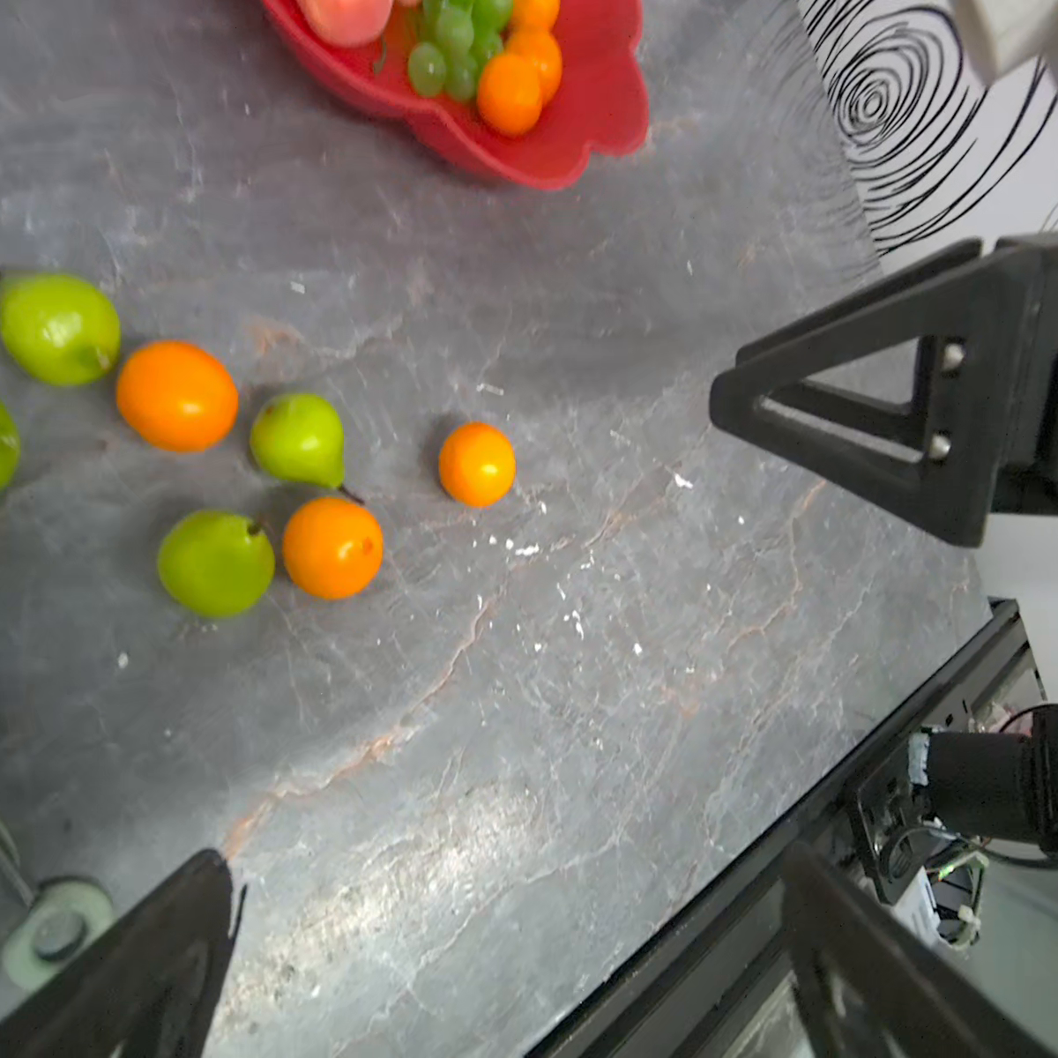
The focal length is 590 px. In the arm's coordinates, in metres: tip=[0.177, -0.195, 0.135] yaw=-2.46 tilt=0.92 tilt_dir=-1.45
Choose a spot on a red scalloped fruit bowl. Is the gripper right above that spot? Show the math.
Red scalloped fruit bowl: at (599, 108)
Spot straight below the gripper: (284, 789)
Error right in the image ≈ 0.121 m
Error up in the image ≈ 0.311 m
Image right, in the arm's axes = (cos(yaw), sin(yaw)) = (cos(-2.46), sin(-2.46)) = (-0.777, -0.630)
Image up, in the arm's axes = (-sin(yaw), cos(yaw)) = (0.630, -0.777)
Move = error right × image right + error up × image up = 0.121 × (-0.777, -0.630) + 0.311 × (0.630, -0.777) = (0.102, -0.318) m
New position = tip + move = (0.177, -0.195) + (0.102, -0.318) = (0.279, -0.513) m
Length of the move = √(0.102² + (-0.318)²) = 0.334 m
Lined up (within 0.02 m)? 0.334 ≥ 0.02, so no
